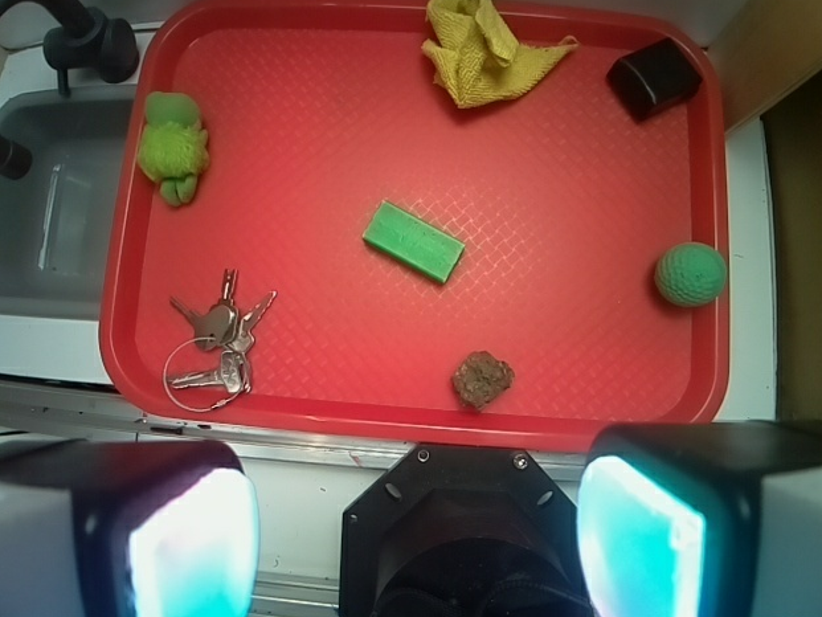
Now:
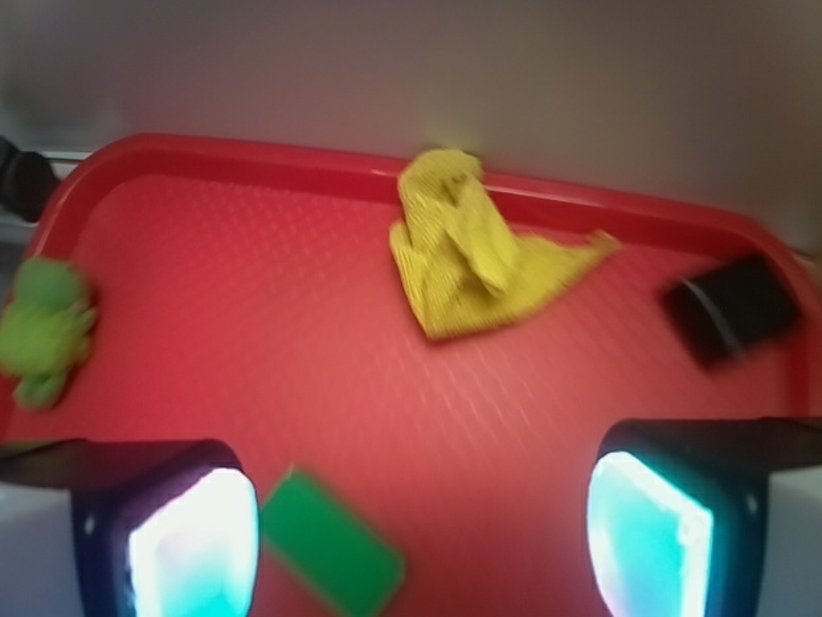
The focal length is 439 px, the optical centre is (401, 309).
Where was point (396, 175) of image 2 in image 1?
[423, 6]
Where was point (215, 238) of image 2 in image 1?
[288, 70]
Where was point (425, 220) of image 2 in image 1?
[451, 27]
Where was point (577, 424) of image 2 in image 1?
[560, 162]
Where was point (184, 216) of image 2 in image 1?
[259, 56]
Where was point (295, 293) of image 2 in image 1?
[357, 100]
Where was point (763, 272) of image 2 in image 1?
[672, 53]
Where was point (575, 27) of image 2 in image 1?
out of view
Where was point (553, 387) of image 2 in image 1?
[542, 141]
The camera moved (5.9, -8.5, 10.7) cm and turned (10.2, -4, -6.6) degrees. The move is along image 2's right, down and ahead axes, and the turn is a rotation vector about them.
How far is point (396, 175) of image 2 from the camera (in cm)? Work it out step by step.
In image 1: (423, 6)
Lens distortion: too large to triangulate
Depth ≈ 22.1 cm
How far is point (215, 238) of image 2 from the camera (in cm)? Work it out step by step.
In image 1: (288, 70)
Lens distortion: small
Corrected for the turn = (288, 70) rotated by (-10.2, 4, 6.6) degrees = (349, 157)
Disparity in x = 349 − 215 = 134 px
Pixels from centre = 349 − 401 = -52 px
Depth = (focal length × move right − pixels from centre × move ahead) / disparity = (439 × 5.9 − (-52) × 10.7) / 134 = (2590.1 − (-556.4)) / 134 = 3146.5 / 134 = 23.5 cm
